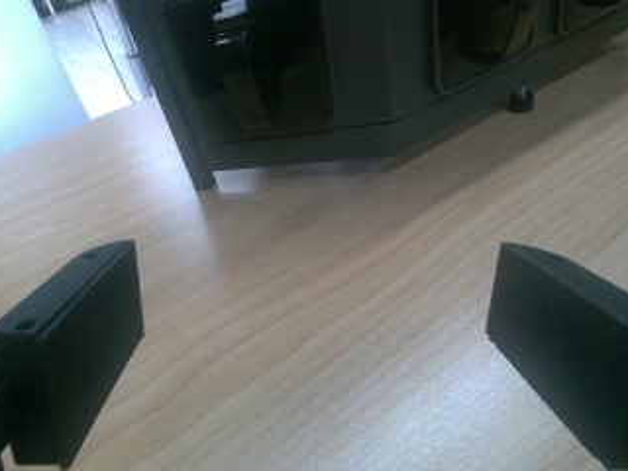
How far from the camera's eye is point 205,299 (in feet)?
0.611

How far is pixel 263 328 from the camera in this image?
16.7cm

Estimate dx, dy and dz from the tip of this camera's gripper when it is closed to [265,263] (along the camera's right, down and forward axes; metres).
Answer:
(-0.023, 0.006, 0.086)

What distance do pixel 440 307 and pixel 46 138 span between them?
447 millimetres

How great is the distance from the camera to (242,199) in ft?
0.826

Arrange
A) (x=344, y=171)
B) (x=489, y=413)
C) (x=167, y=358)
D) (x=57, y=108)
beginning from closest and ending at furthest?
(x=489, y=413), (x=167, y=358), (x=344, y=171), (x=57, y=108)

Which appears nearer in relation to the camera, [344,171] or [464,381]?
[464,381]

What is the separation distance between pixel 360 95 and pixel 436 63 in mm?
42

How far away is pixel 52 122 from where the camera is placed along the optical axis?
1603mm

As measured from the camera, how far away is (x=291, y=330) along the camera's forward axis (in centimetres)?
16.4

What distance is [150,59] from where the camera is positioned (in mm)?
216

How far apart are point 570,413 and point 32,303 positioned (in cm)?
9.4

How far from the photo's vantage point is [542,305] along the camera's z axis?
0.273ft

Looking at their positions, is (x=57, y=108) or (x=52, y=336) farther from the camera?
(x=57, y=108)

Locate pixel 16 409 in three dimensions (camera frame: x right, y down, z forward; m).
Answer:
(-0.046, 0.027, 0.062)

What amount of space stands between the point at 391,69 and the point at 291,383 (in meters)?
0.149

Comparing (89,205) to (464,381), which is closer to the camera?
(464,381)

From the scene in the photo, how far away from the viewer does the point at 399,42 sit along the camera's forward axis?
0.662 ft

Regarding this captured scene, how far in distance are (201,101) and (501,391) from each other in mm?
191

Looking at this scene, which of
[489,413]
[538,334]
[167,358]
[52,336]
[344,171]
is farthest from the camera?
[344,171]

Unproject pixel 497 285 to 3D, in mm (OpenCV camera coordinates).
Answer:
(40, 11, 96)

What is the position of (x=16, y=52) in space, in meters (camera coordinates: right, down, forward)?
(-1.068, -0.662, 1.439)

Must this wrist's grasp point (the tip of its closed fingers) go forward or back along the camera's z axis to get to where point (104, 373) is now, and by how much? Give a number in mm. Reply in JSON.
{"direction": "back", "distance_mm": 35}

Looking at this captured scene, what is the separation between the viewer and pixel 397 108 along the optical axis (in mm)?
217

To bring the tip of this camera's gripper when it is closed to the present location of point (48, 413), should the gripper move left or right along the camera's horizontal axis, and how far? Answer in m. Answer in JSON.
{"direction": "left", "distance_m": 0.041}

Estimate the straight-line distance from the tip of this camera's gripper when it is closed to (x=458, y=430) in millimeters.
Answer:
65

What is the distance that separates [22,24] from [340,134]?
1734 mm
